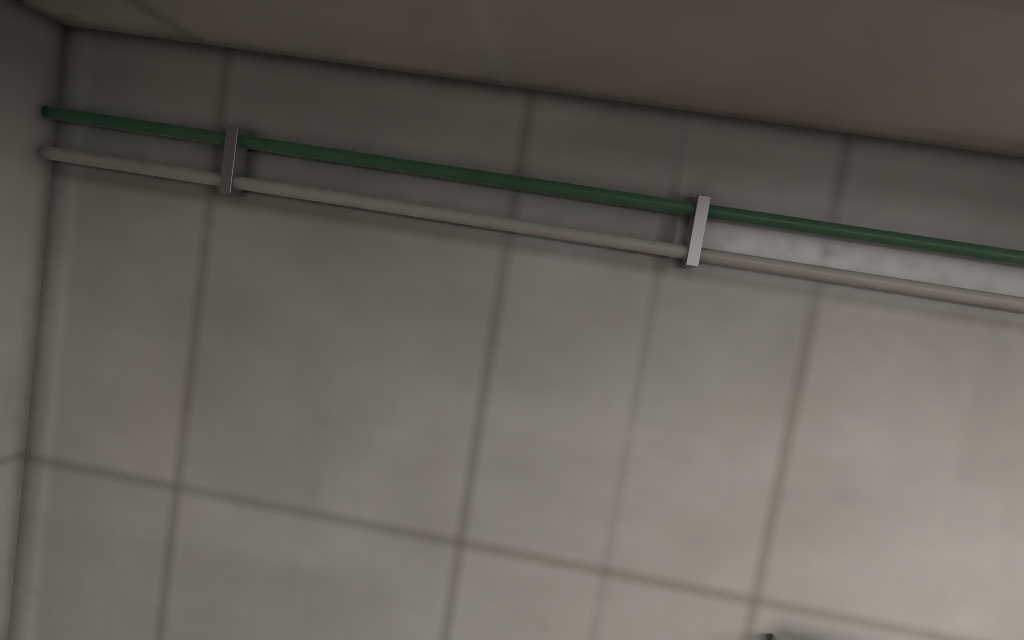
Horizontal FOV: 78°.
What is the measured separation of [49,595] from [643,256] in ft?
4.776

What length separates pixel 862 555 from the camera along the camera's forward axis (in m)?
1.205

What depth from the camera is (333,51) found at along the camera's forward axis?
1.159 m

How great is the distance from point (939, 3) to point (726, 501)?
2.909ft

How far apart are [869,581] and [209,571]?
1.329 metres

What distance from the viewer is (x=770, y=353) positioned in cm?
119.4

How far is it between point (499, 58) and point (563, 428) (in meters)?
0.687

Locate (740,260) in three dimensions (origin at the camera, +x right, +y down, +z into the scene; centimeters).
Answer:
(41.5, -10.8, 114.5)

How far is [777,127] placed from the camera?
1.163 metres

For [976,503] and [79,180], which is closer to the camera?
[976,503]

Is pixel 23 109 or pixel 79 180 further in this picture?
pixel 79 180

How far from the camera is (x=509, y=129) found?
1.208m

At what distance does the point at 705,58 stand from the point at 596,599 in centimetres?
100.4

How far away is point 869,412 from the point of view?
3.887 feet

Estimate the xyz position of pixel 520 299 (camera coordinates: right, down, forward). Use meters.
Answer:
(0.017, -0.040, 1.229)

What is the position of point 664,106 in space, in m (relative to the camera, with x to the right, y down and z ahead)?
(0.283, -0.396, 1.171)

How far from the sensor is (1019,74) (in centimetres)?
78.8

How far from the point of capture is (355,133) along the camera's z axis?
123.5cm

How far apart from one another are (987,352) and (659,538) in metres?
0.695

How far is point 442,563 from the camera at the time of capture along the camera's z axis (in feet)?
4.208
